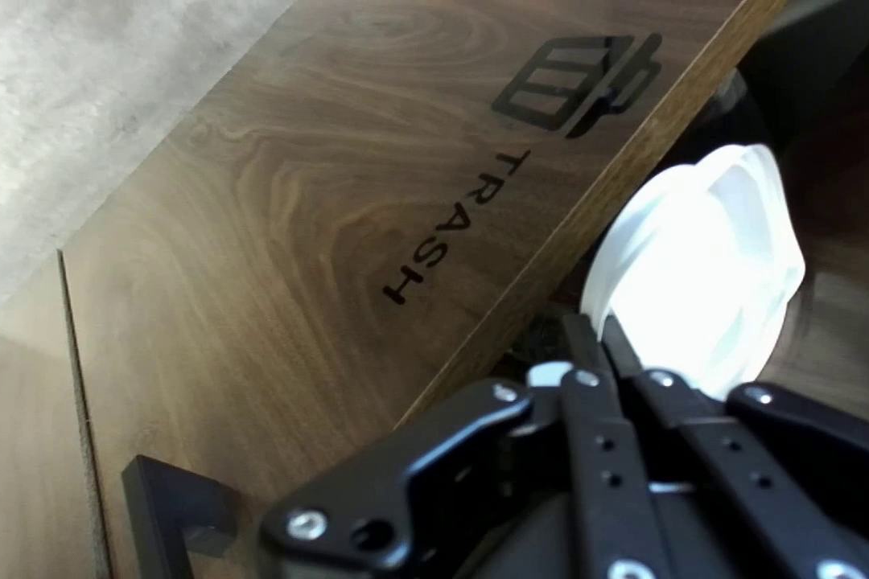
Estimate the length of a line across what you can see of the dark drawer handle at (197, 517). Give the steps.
Physical span ≈ 3.7 cm
Edges: (129, 517), (239, 517)
Span in pixels = 239 - 129 = 110 px
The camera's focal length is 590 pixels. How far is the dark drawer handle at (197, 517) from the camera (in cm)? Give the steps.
Distance = focal length · physical span / span in pixels = 590 · 3.7 / 110 = 19.8 cm
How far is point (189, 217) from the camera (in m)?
0.42
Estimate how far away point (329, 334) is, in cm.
24.6
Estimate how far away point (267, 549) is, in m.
0.08
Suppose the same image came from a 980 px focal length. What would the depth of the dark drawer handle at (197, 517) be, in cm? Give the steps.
Distance = focal length · physical span / span in pixels = 980 · 3.7 / 110 = 33.0 cm
